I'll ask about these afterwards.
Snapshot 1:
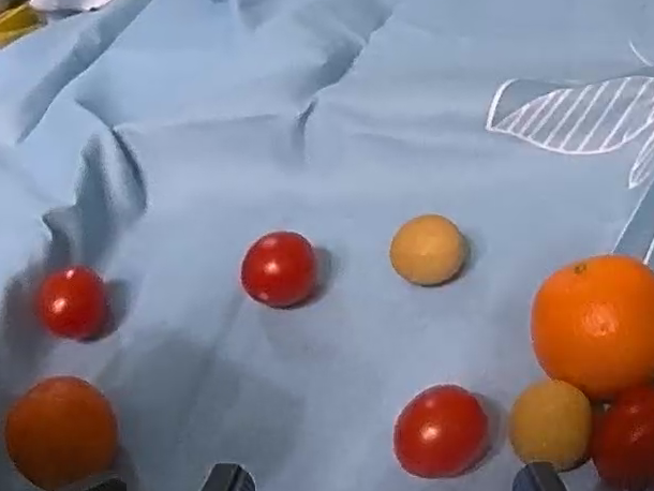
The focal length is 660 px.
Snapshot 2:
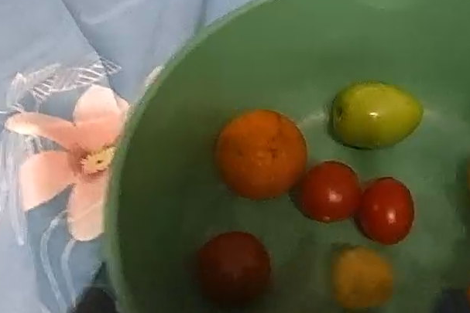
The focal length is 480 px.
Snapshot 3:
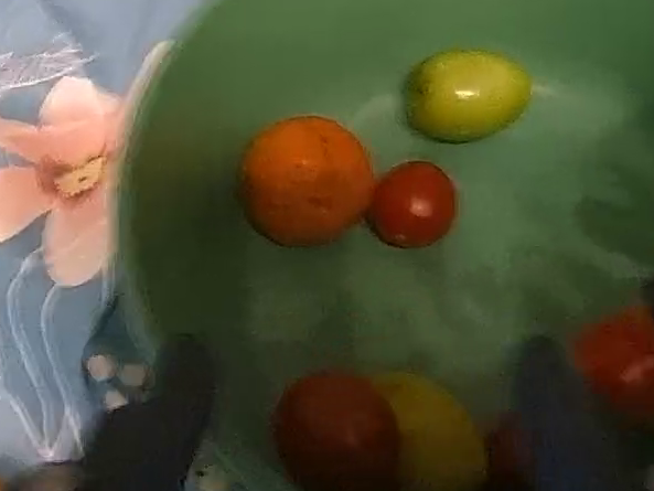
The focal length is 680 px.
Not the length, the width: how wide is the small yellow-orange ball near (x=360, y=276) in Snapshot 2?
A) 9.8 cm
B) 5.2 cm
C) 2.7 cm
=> C) 2.7 cm
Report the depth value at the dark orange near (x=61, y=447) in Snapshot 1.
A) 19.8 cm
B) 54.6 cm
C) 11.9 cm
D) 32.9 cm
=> A) 19.8 cm
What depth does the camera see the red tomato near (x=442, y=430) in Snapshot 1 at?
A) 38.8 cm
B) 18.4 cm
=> B) 18.4 cm
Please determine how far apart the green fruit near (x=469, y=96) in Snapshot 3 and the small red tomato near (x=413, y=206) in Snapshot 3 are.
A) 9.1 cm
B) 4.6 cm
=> B) 4.6 cm
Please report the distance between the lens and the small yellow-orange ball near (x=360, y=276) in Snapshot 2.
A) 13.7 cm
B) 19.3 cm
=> B) 19.3 cm
